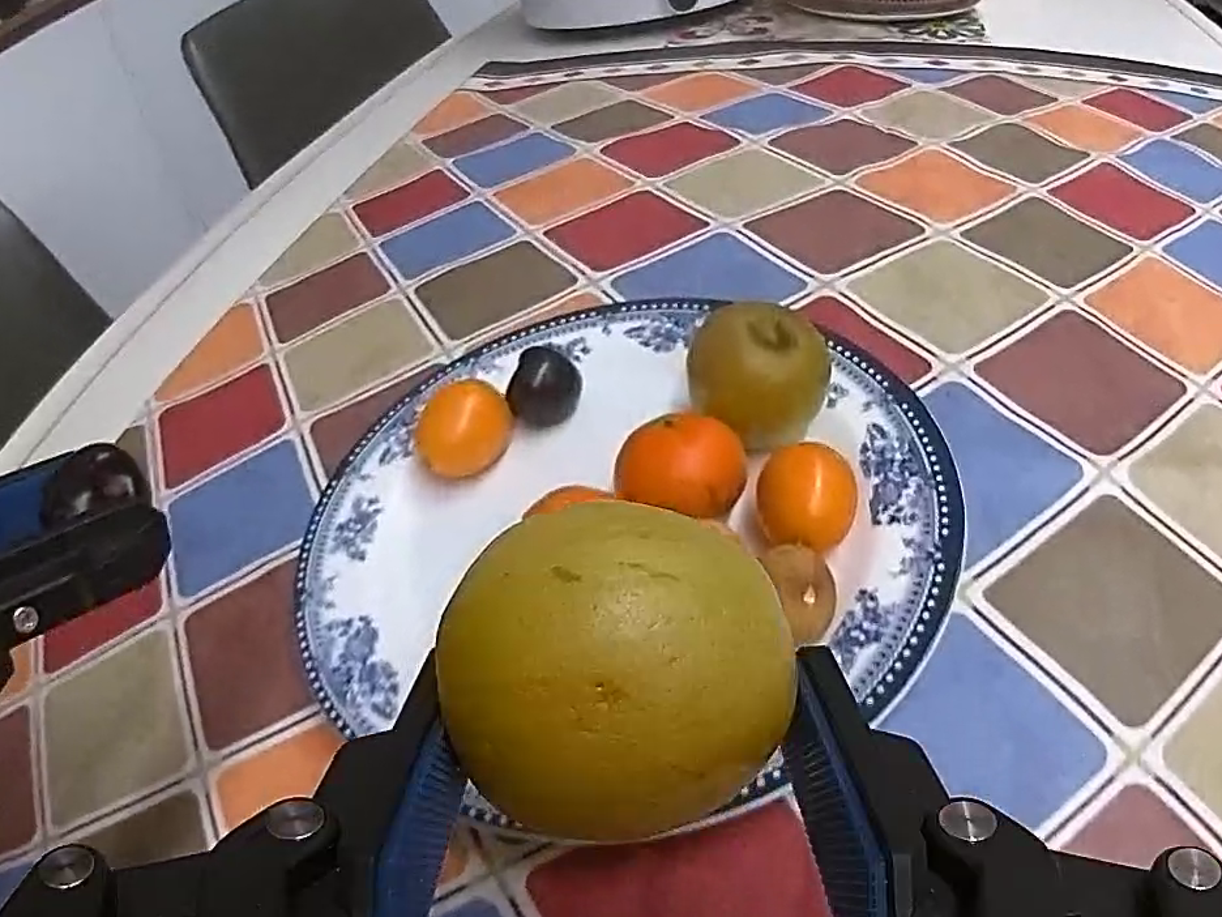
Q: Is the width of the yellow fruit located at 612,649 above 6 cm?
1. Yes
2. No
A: 2. No
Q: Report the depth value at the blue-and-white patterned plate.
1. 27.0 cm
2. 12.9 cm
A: 1. 27.0 cm
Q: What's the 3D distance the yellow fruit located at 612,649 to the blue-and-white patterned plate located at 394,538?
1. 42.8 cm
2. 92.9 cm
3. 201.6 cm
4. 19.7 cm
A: 4. 19.7 cm
